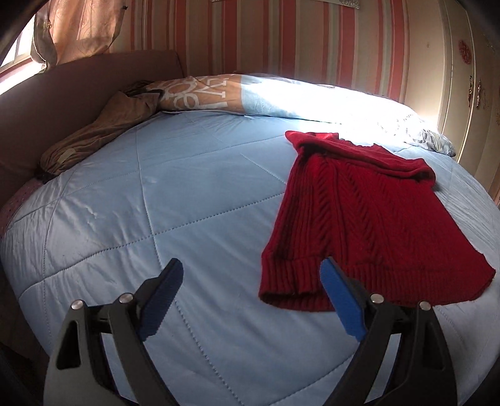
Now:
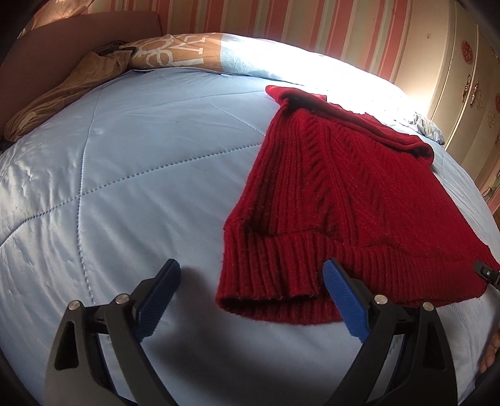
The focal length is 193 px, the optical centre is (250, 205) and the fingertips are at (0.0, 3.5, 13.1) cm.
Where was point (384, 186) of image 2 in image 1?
[379, 217]
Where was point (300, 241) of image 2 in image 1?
[307, 263]
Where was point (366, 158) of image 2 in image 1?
[367, 194]
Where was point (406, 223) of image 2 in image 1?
[393, 246]
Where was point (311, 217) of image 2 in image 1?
[315, 247]
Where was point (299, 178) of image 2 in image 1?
[310, 220]
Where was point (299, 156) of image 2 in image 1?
[311, 202]
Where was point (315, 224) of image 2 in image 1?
[317, 252]
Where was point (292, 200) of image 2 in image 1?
[303, 237]
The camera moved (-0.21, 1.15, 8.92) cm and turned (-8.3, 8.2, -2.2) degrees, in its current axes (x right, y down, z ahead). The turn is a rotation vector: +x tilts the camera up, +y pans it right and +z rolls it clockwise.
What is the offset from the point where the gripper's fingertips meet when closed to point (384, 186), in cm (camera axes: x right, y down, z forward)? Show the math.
In image 1: (379, 217)
Lens distortion: significant, but it mostly cancels in the depth
Corrected for the turn = (379, 217) rotated by (8.3, -8.2, 2.2) degrees = (342, 193)
Disparity in x = 342 - 384 = -42 px
Pixels from centre = 342 - 250 = 92 px
Depth = (focal length * move right - pixels from centre * move ahead) / disparity = (193 * (-0.21) - 92 * 8.92) / (-42) = (-40.53 - 820.64) / (-42) = -861.17 / (-42) = 20.5 cm
Right of the camera ≈ 17.3 cm
Down from the camera ≈ -2.4 cm
From the fingertips = (right, down, depth) - fingertips = (17.3, -2.4, 20.5) - (0.0, 3.5, 13.1) = (17.3, -5.9, 7.4) cm
Is that point where the fingertips would close? no
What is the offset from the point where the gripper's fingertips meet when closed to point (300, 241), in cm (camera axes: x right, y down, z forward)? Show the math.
In image 1: (307, 263)
Lens distortion: too large to triangulate
Depth ≈ 12.3 cm
Right of the camera ≈ 3.3 cm
Down from the camera ≈ 2.4 cm
From the fingertips = (right, down, depth) - fingertips = (3.3, 2.4, 12.3) - (0.0, 3.5, 13.1) = (3.3, -1.1, -0.8) cm
Is that point where the fingertips would close? maybe
